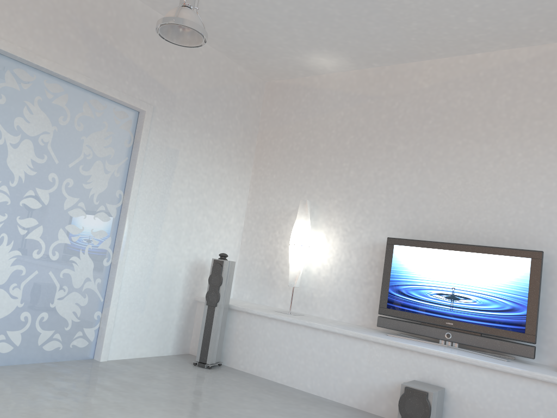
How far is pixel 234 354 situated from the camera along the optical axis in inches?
202

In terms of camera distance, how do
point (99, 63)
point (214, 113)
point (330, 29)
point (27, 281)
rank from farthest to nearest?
point (214, 113), point (330, 29), point (99, 63), point (27, 281)

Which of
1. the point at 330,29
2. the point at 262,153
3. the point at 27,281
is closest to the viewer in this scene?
the point at 27,281

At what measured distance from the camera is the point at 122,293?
15.6 feet

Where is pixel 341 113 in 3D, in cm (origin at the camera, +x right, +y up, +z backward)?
(73, 111, -562)

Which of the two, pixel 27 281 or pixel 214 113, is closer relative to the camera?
pixel 27 281

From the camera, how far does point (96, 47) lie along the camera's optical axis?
4.40m

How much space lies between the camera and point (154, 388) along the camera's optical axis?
3.95 meters

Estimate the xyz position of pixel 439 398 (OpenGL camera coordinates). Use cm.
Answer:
(125, -146, -372)

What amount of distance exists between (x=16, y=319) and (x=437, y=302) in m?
3.64

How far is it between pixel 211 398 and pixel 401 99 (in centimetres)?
353

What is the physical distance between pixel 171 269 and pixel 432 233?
2752 millimetres

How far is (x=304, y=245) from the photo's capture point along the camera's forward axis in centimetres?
519

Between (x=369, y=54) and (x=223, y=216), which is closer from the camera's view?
(x=369, y=54)

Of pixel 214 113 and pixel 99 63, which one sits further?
pixel 214 113

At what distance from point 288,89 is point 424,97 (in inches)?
71.5

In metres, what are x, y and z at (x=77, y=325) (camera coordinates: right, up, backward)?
(-1.87, -1.08, -4.48)

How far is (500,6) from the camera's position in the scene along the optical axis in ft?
13.1

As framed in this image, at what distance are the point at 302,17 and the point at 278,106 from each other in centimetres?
167

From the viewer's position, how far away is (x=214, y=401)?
3.85m

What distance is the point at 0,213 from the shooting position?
3886 mm

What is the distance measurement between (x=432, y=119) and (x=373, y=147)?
0.68m

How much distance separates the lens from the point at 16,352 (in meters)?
4.04
